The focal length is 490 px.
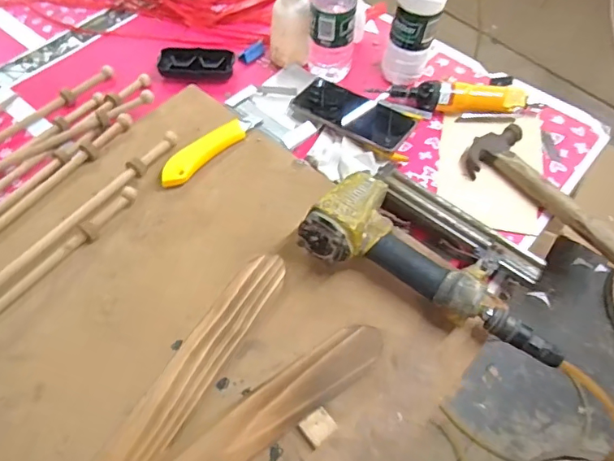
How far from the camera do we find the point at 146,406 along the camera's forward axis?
1.448 ft

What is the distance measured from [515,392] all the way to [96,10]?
112.0cm

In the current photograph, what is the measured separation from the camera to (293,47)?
2.313 feet

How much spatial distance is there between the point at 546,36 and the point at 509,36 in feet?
0.39

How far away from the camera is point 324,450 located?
44.0cm

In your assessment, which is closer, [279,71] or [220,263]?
[220,263]

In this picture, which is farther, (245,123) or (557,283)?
(557,283)

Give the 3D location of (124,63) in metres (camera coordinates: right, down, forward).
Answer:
(-0.271, -0.248, 0.715)

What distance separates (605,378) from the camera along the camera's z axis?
114.5 centimetres

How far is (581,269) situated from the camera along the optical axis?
1270mm

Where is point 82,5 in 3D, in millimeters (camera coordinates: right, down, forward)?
(-366, -366, 781)

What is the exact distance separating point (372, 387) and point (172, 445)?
0.19 metres

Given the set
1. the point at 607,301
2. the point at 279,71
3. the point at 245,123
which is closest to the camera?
the point at 245,123

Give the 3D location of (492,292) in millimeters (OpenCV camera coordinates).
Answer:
(203, 68, 546)

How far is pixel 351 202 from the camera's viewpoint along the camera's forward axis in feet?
1.69

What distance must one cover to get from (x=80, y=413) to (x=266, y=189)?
310 mm

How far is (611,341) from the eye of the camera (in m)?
1.16

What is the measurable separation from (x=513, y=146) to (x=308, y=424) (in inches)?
17.92

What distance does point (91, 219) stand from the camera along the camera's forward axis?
1.778ft

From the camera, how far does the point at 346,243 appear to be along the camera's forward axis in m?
0.50

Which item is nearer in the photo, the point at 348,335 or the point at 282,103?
the point at 348,335

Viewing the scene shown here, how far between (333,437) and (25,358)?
0.31 meters

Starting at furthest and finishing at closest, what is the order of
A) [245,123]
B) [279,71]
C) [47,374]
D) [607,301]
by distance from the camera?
[607,301] → [279,71] → [245,123] → [47,374]
